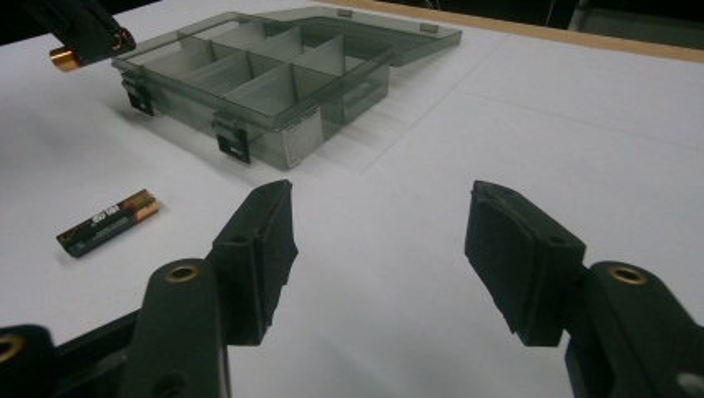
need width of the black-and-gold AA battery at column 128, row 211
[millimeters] Probably around 15 millimeters.
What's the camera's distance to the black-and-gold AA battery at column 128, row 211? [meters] It's about 0.198 meters away.
